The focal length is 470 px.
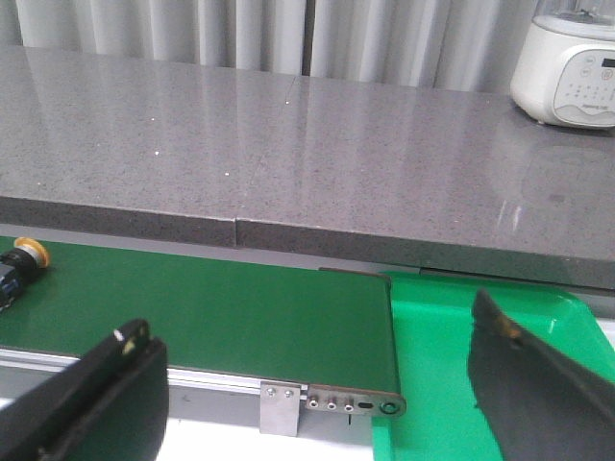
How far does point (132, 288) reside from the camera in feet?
1.545

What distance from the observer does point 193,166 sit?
0.656 metres

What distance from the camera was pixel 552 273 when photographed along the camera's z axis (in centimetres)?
54.6

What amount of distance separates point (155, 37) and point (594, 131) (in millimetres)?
944

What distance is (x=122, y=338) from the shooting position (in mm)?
99

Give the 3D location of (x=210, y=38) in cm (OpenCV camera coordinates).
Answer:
(-21.4, -41.4, 109.2)

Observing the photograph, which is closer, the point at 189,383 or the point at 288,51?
the point at 189,383

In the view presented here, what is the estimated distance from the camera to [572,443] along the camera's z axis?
0.074 meters

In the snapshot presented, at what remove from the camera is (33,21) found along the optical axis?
43.05 inches

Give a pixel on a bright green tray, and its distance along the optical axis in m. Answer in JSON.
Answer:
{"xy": [452, 365], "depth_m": 0.509}

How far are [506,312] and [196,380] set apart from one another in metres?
0.380

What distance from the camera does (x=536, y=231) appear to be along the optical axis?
573mm

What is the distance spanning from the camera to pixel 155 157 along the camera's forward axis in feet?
2.198

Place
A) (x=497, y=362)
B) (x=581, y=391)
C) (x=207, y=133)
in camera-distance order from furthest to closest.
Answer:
(x=207, y=133) > (x=497, y=362) > (x=581, y=391)

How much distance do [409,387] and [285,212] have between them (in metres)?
0.237

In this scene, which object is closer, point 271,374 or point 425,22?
point 271,374

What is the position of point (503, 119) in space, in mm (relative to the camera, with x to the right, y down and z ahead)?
(389, -195, 933)

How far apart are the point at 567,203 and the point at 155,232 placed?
0.539 metres

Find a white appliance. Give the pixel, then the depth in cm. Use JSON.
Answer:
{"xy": [569, 62], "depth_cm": 82.0}
